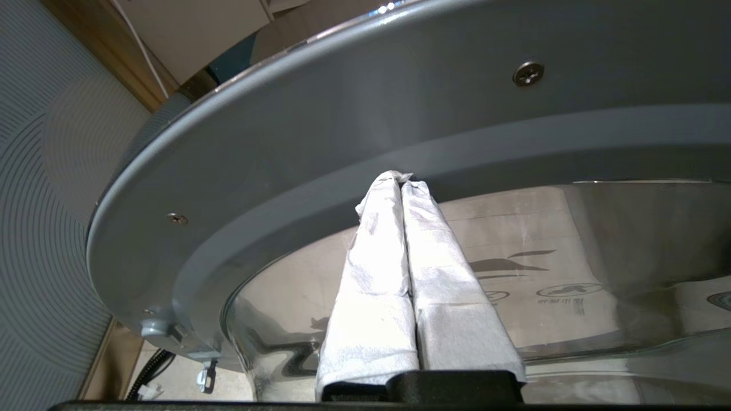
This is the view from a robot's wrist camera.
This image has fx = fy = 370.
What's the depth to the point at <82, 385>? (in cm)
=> 101.4 centimeters
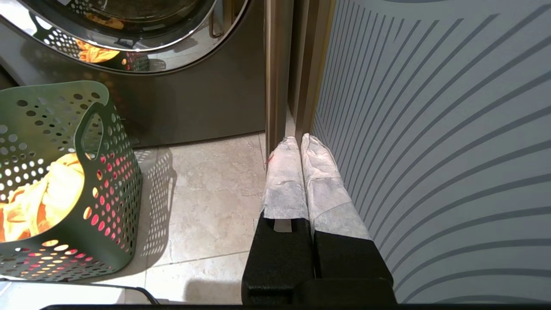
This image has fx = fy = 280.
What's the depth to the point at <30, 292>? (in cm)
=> 64.3 centimeters
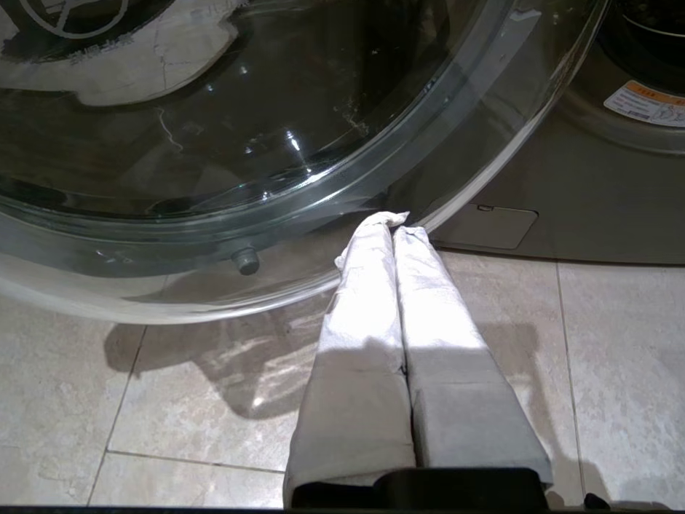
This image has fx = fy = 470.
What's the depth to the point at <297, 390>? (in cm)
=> 71.1 centimeters
